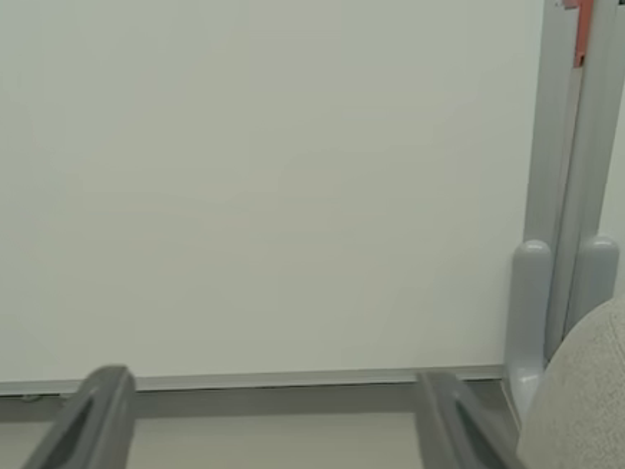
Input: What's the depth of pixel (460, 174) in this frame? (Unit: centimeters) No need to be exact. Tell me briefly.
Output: Along the camera's viewing axis, pixel (460, 174) is 75 cm out.
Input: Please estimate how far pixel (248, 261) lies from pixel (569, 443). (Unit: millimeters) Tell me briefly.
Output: The Euclidean distance from pixel (248, 261) to pixel (569, 443) measures 447 mm.
